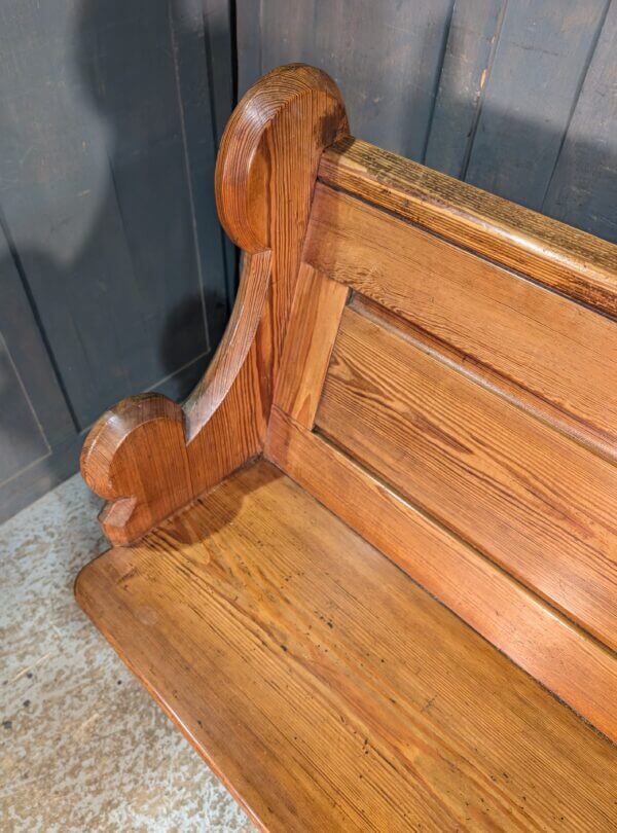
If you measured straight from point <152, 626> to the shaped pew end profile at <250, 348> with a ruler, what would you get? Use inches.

12.3

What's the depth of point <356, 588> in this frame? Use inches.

38.0

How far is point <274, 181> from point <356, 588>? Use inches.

17.4

